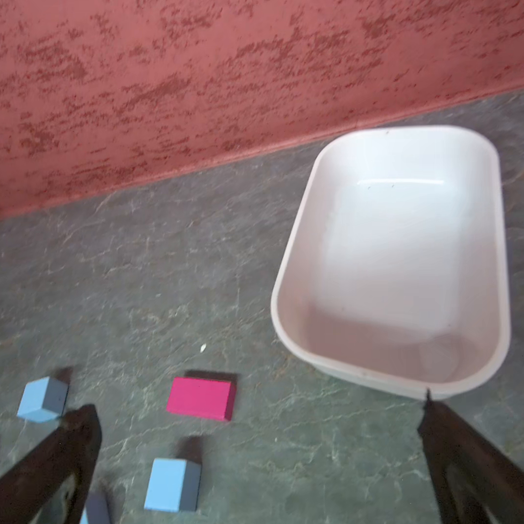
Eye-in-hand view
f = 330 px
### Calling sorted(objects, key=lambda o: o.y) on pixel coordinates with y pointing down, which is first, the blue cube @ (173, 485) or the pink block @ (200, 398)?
the pink block

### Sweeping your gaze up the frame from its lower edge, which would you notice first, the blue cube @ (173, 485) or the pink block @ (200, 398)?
the blue cube

